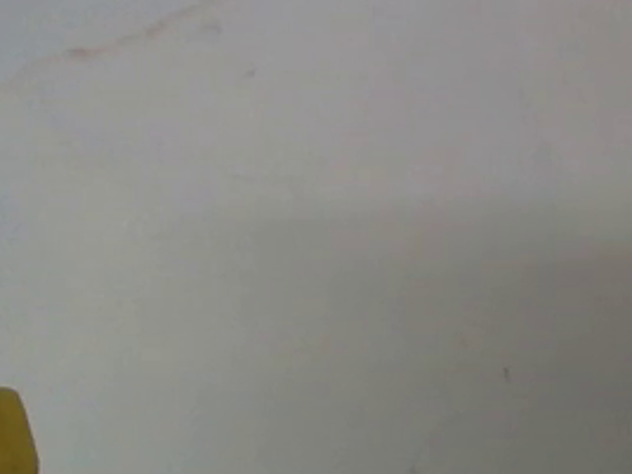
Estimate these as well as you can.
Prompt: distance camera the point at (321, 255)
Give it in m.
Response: 0.215 metres.

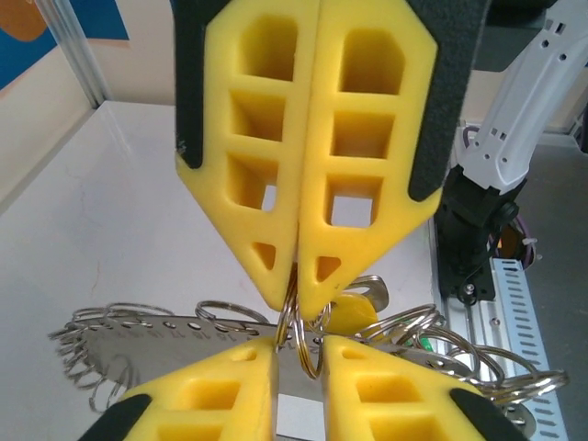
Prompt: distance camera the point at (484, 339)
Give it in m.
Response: 0.446 metres.

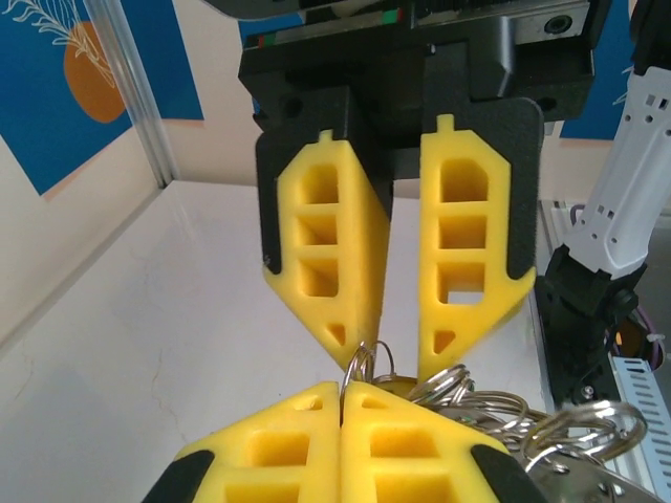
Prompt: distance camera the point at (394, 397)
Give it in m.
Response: 0.082 metres.

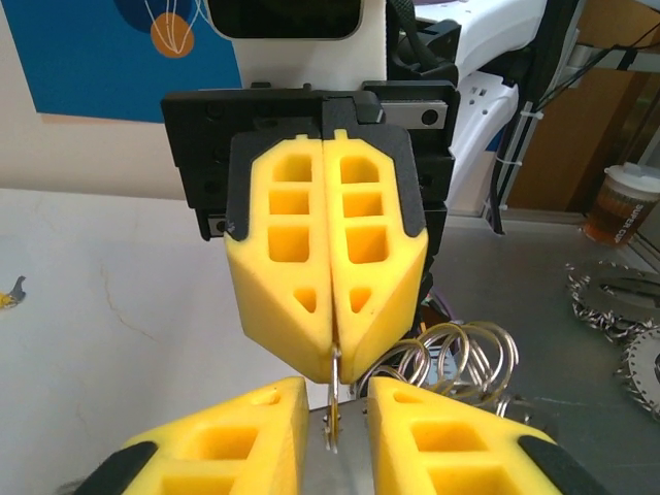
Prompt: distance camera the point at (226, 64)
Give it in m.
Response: 0.611 metres.

